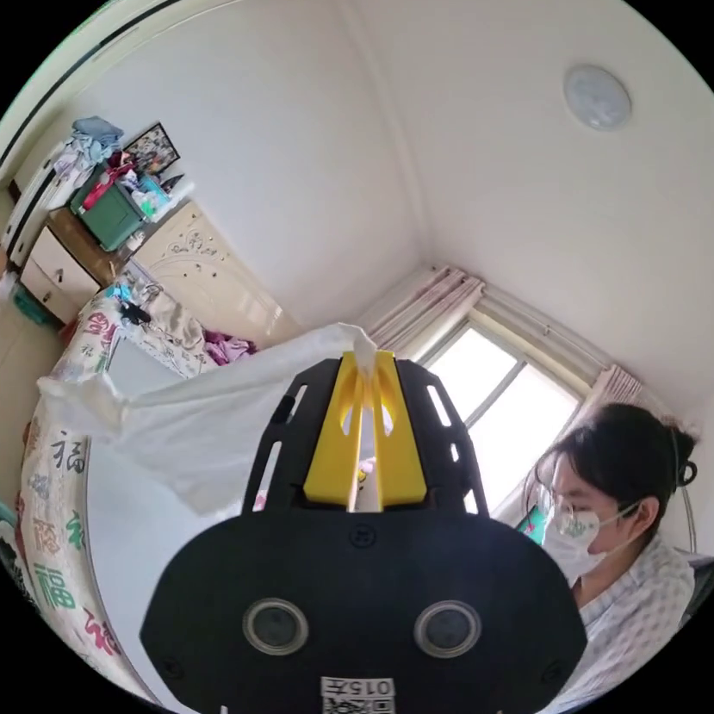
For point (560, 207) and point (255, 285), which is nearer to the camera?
point (560, 207)

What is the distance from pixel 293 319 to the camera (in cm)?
226.8

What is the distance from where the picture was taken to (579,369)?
1660mm

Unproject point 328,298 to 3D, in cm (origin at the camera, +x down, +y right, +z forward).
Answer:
(-58.5, -29.0, 238.3)

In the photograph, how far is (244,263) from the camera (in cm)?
170.3

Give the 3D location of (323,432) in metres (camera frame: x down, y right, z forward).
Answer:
(0.026, -0.012, 0.080)

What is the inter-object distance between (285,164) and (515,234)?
192.7 cm

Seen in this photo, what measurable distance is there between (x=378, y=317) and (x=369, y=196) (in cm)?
123.3

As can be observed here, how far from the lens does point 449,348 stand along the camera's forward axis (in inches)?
93.18

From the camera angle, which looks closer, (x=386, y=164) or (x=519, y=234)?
(x=519, y=234)

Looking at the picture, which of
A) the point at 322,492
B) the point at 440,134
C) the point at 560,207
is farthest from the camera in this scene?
the point at 440,134

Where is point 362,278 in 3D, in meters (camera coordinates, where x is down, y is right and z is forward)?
(-0.830, 0.050, 2.488)

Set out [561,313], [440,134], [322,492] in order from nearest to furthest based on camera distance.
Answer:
[322,492]
[440,134]
[561,313]

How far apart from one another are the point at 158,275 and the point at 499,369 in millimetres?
2927

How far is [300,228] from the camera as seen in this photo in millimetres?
1832

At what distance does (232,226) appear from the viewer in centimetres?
149.7

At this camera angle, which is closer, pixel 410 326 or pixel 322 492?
pixel 322 492

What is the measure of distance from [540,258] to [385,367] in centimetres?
220.0

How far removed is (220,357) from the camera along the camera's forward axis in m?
1.650

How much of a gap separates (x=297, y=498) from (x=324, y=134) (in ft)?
7.567

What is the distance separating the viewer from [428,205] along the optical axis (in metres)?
2.145

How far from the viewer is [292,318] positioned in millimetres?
2264

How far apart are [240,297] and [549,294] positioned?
2.659m
